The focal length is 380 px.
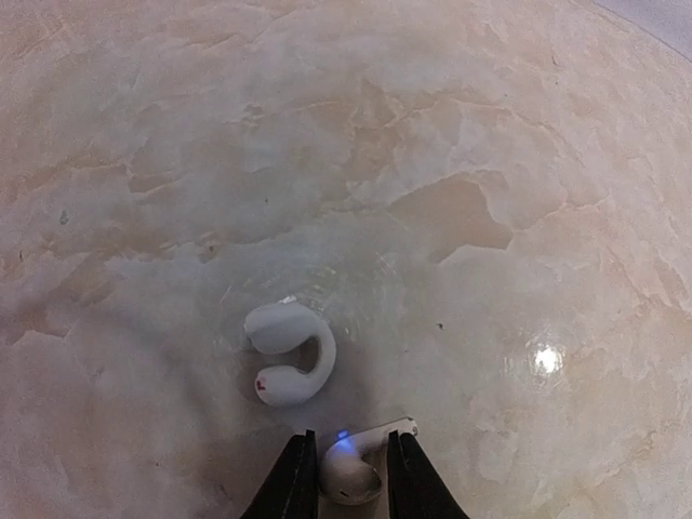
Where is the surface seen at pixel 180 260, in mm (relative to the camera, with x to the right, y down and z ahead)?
(-52, 0, 110)

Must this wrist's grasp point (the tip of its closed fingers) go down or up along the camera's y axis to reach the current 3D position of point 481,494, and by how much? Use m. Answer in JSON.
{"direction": "down", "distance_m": 0.023}

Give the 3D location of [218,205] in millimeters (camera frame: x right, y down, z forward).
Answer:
(-41, -17, 116)

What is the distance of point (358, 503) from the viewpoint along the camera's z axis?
0.094 m

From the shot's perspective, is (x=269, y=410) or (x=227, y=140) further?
(x=227, y=140)

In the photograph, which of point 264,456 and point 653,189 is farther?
point 653,189

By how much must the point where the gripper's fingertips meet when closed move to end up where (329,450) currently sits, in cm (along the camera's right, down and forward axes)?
(-0.6, 0.2, 0.4)

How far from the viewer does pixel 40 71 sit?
127 mm

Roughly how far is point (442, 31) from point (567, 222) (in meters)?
0.101

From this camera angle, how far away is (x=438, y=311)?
4.49 inches

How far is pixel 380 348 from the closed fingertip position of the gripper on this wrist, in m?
0.030

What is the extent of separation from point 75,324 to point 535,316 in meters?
0.152

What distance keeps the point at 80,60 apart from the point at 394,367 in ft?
0.610

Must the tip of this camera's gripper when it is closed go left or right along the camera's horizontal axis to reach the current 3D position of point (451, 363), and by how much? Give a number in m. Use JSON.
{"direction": "right", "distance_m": 0.030}

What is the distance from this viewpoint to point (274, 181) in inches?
4.74

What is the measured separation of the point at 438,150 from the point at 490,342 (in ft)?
0.224

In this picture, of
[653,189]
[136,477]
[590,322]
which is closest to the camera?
[136,477]

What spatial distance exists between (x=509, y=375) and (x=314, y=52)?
140mm

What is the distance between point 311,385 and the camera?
0.100 m

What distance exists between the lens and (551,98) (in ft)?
0.479

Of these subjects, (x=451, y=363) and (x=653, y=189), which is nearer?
(x=451, y=363)

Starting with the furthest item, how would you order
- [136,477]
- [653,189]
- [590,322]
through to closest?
[653,189], [590,322], [136,477]

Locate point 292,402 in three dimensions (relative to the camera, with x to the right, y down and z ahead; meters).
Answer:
(-0.015, 0.039, 0.099)

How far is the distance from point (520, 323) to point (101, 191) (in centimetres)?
15.0

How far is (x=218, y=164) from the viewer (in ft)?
0.395

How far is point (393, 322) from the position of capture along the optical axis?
0.367ft

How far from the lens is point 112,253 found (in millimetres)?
109
